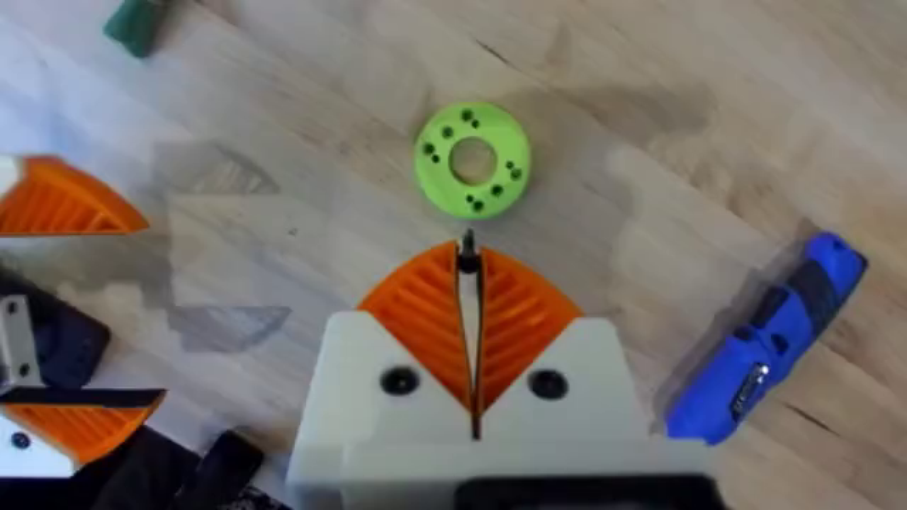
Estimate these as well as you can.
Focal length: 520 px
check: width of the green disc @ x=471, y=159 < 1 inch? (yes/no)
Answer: no
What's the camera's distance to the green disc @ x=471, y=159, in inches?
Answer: 16.3 inches
